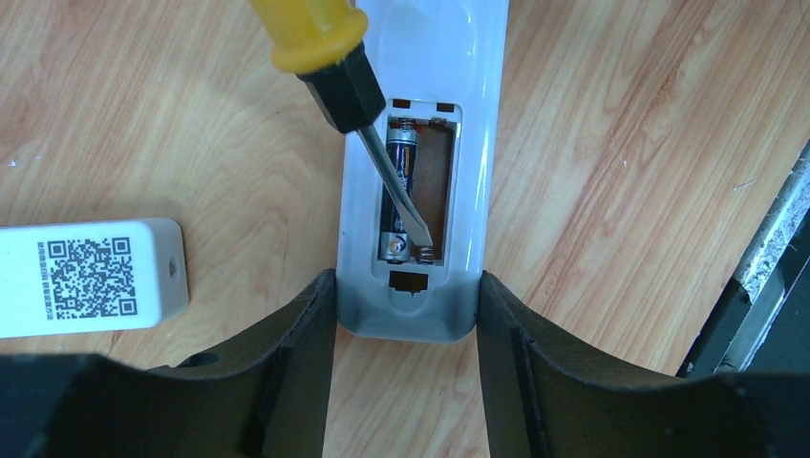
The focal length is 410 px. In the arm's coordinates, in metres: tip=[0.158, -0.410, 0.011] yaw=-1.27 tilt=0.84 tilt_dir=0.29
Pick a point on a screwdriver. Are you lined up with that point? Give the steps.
Screwdriver: at (316, 28)
Where the gripper would land if it went straight down: (408, 281)
Offset right in the image: about -0.017 m
Offset up in the image: about 0.054 m
Image right, in the arm's axes = (cos(yaw), sin(yaw)) = (cos(-1.27), sin(-1.27)) = (0.296, -0.955)
Image up, in the arm's axes = (-sin(yaw), cos(yaw)) = (0.955, 0.296)
Move = offset right * image right + offset up * image up = -0.017 * (0.296, -0.955) + 0.054 * (0.955, 0.296) = (0.047, 0.032) m
Target = tip + move = (0.158, -0.410) + (0.047, 0.032) = (0.205, -0.378) m
Length of the move = sqrt(0.047^2 + 0.032^2) = 0.057 m
Lined up (within 0.02 m)? 0.057 >= 0.02, so no
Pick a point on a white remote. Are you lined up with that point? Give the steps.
White remote: at (91, 274)
Where the gripper would land if it went straight down: (408, 281)
Offset right in the image: about -0.100 m
Offset up in the image: about 0.004 m
Image right, in the arm's axes = (cos(yaw), sin(yaw)) = (cos(-1.27), sin(-1.27)) = (0.296, -0.955)
Image up, in the arm's axes = (-sin(yaw), cos(yaw)) = (0.955, 0.296)
Move = offset right * image right + offset up * image up = -0.100 * (0.296, -0.955) + 0.004 * (0.955, 0.296) = (-0.026, 0.097) m
Target = tip + move = (0.158, -0.410) + (-0.026, 0.097) = (0.132, -0.313) m
Length of the move = sqrt((-0.026)^2 + 0.097^2) = 0.100 m
Lined up (within 0.02 m)? 0.100 >= 0.02, so no
